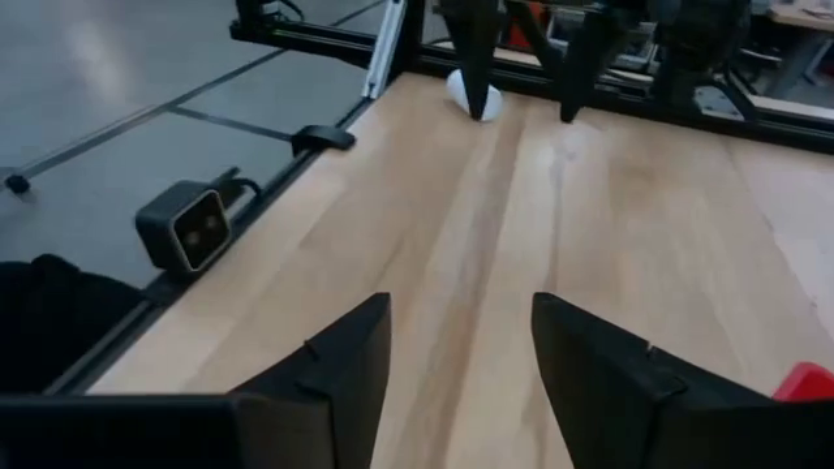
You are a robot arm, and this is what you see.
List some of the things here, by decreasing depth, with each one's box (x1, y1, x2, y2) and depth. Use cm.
black camera: [136, 168, 261, 275]; 25.9 cm
red plastic object: [773, 362, 834, 401]; 19.6 cm

